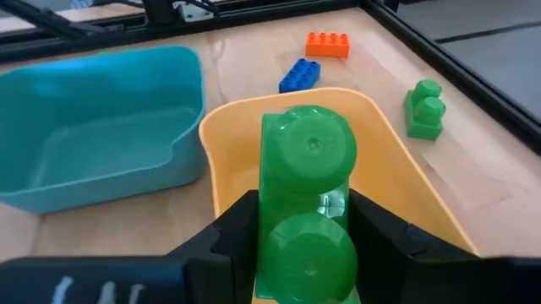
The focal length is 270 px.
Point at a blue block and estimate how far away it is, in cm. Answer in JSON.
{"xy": [301, 77], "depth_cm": 34.0}
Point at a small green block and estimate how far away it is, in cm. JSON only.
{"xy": [425, 108], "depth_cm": 27.8}
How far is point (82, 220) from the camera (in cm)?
24.2
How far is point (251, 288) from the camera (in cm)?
8.1
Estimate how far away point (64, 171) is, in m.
0.275
